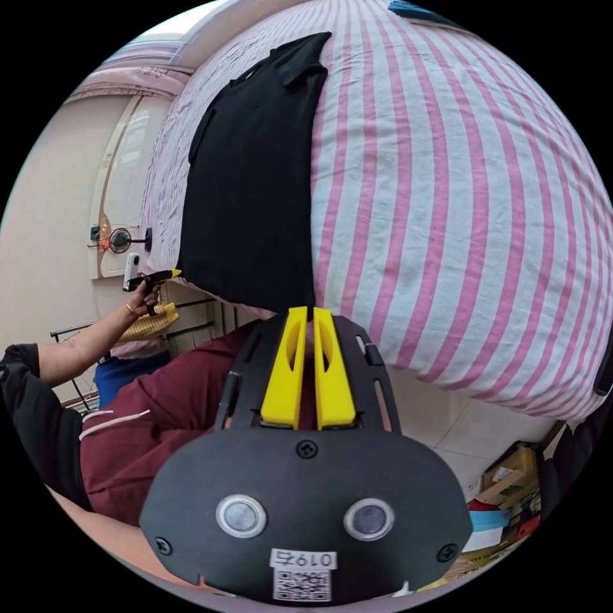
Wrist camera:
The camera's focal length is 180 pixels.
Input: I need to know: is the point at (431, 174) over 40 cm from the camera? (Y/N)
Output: N
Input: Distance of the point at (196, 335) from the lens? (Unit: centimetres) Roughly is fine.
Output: 200 cm
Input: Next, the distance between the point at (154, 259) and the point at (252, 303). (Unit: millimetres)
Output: 1365 mm
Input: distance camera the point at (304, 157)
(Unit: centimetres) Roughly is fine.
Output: 23 cm
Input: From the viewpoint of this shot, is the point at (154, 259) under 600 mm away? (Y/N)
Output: N
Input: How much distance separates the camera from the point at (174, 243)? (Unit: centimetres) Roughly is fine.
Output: 72 cm
